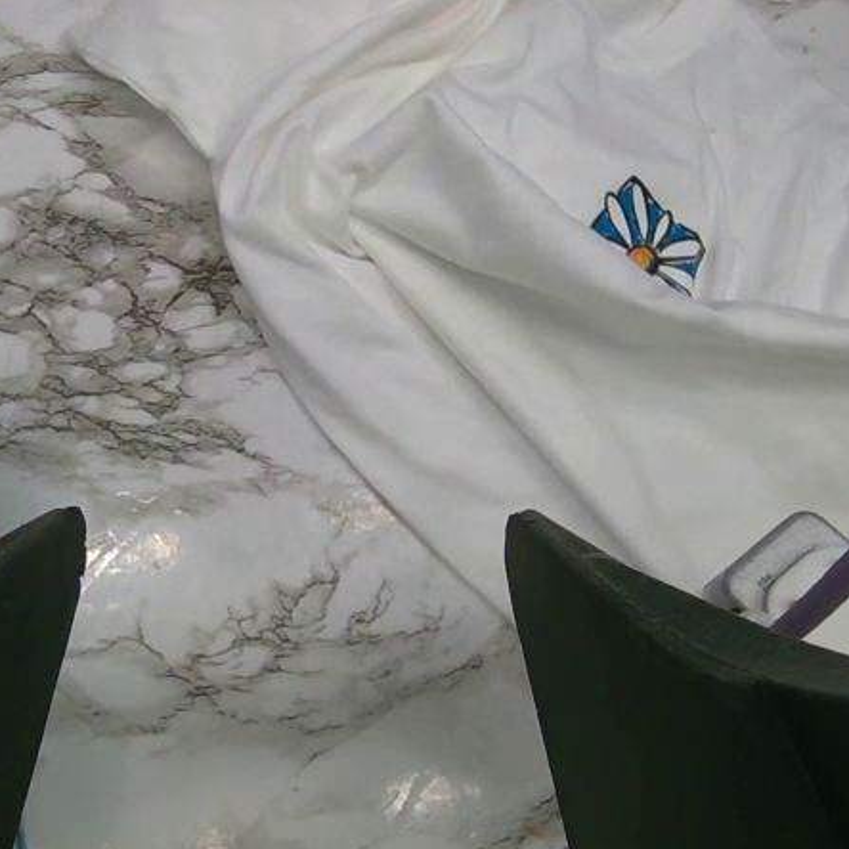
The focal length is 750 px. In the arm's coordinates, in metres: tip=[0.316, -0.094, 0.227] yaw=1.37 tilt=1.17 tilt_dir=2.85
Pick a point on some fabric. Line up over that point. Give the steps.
Fabric: at (576, 262)
Going straight down, the gripper lands at: (217, 597)
Gap right in the image ≈ 0.161 m
Gap up in the image ≈ 0.155 m
Image right, in the arm's axes = (cos(yaw), sin(yaw)) = (cos(1.37), sin(1.37)) = (0.199, 0.980)
Image up, in the arm's axes = (-sin(yaw), cos(yaw)) = (-0.980, 0.199)
Move = gap right × image right + gap up × image up = 0.161 × (0.199, 0.980) + 0.155 × (-0.980, 0.199) = (-0.120, 0.189) m
Target = tip + move = (0.316, -0.094) + (-0.120, 0.189) = (0.196, 0.095) m
Length of the move = √((-0.120)² + 0.189²) = 0.224 m
Already lined up (within 0.02 m)? 0.224 ≥ 0.02, so no
